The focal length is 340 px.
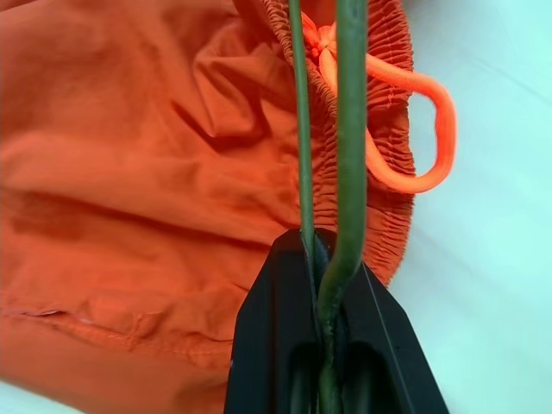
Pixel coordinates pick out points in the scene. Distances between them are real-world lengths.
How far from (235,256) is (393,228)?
0.051m

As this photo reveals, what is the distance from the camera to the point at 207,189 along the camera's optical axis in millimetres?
115

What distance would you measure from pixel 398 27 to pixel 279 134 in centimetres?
5.1

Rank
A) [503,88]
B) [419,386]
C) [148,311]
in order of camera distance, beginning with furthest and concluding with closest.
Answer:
[503,88] → [148,311] → [419,386]

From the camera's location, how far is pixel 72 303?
0.108m

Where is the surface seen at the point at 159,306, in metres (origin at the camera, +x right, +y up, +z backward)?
(-0.035, -0.030, -0.104)

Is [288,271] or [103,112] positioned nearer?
[288,271]

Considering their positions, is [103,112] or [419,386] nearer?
[419,386]

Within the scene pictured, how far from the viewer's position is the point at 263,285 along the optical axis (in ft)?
0.228

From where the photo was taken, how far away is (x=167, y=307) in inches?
4.08

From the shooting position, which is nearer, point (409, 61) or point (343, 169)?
point (343, 169)

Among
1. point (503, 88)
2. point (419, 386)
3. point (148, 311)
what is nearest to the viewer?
point (419, 386)

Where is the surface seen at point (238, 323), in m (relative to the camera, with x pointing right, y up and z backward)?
(-0.006, -0.021, -0.062)

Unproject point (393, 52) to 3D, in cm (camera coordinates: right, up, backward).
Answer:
(3.8, 4.8, -10.4)

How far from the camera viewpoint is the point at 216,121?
12.3 centimetres

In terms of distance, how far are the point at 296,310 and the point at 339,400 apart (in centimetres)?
1.9

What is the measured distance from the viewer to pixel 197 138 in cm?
12.5

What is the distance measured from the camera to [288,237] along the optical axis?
83 mm

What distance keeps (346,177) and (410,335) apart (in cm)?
3.1

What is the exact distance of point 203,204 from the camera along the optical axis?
11.3 cm

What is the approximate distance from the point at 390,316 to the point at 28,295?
113 millimetres

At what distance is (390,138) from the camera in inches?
4.08
